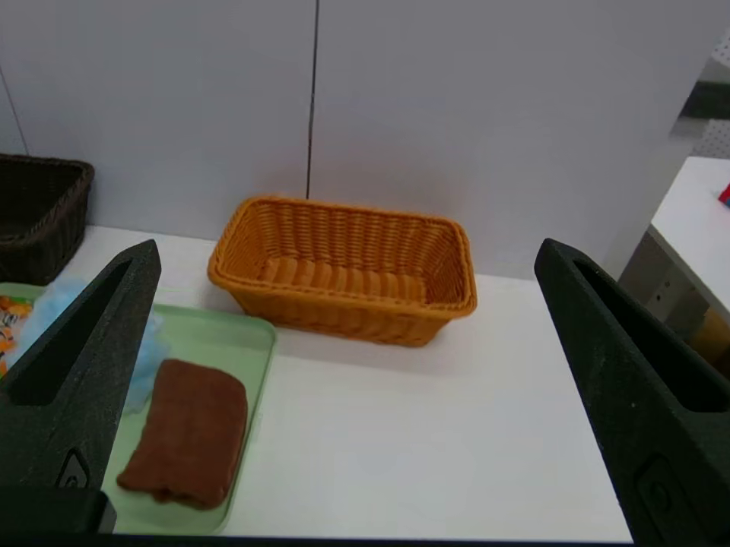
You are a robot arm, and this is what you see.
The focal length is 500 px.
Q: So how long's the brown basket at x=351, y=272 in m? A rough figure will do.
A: around 0.29 metres
